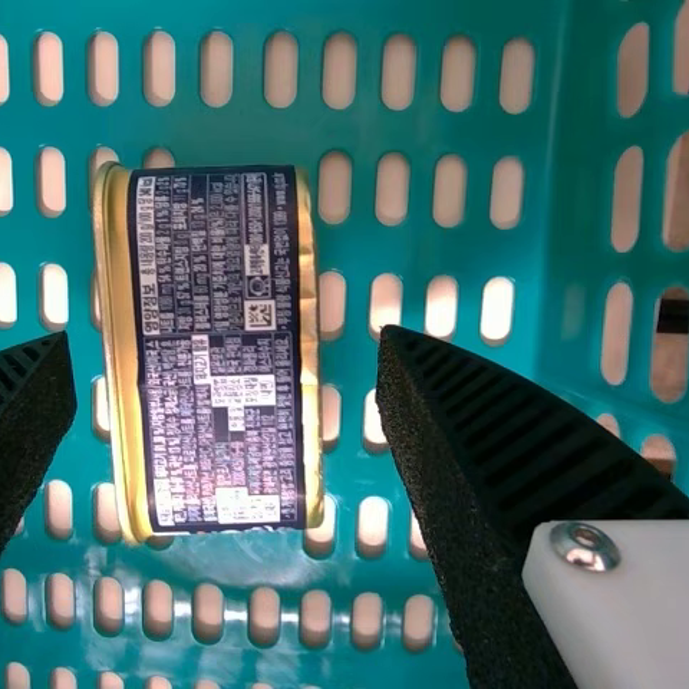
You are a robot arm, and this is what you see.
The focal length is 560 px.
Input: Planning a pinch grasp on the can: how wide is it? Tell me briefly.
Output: 50 millimetres
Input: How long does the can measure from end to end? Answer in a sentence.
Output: I'd guess 89 millimetres.
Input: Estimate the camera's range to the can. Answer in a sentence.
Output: The camera is 130 millimetres from the can.
